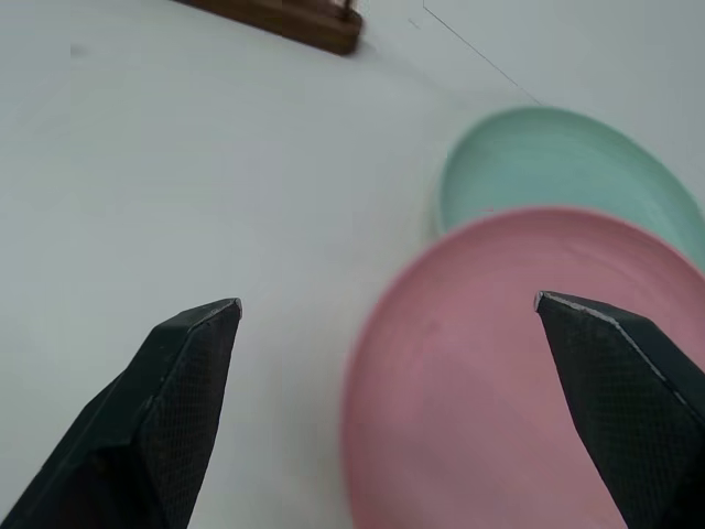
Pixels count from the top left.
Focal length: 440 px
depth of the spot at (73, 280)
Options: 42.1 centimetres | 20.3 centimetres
20.3 centimetres
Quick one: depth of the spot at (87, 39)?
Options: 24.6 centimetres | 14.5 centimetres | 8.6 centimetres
24.6 centimetres
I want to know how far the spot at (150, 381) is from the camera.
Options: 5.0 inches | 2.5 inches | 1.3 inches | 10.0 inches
2.5 inches
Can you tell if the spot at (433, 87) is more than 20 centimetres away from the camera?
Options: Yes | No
Yes
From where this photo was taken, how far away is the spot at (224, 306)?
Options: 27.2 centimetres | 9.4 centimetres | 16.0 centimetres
9.4 centimetres
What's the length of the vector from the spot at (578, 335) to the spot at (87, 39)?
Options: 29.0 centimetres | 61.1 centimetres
29.0 centimetres
